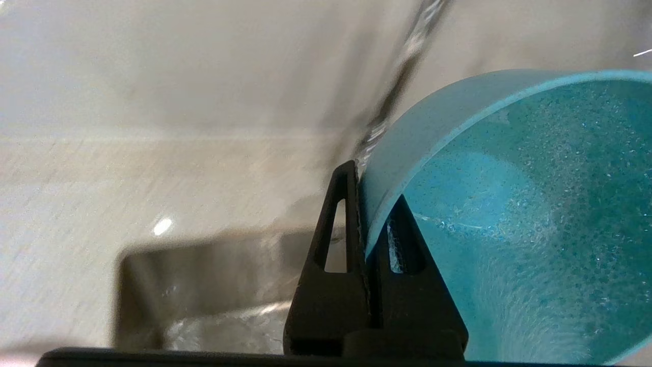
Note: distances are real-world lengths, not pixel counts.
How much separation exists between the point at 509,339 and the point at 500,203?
62 mm

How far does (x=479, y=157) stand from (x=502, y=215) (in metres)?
0.035

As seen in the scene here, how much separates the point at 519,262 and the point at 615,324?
0.040 meters

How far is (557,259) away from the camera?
15.4 centimetres

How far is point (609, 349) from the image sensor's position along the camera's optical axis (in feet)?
0.419

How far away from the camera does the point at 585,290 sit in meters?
0.144

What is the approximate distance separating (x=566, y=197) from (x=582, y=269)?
3.3 cm

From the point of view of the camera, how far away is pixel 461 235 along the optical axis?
0.547 feet

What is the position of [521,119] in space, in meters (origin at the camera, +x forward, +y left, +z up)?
(0.138, -0.081, 0.028)

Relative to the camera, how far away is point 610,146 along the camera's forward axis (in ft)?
0.432

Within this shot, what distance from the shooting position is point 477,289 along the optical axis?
0.526 ft

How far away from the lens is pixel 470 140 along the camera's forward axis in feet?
0.482

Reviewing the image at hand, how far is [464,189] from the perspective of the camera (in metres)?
0.160

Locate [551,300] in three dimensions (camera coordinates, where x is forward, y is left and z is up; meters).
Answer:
(0.149, -0.101, -0.052)

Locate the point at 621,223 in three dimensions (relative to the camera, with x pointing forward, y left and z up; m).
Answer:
(0.140, -0.124, -0.016)

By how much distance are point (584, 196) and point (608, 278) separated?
3.6 centimetres

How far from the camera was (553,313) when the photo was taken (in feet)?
0.479
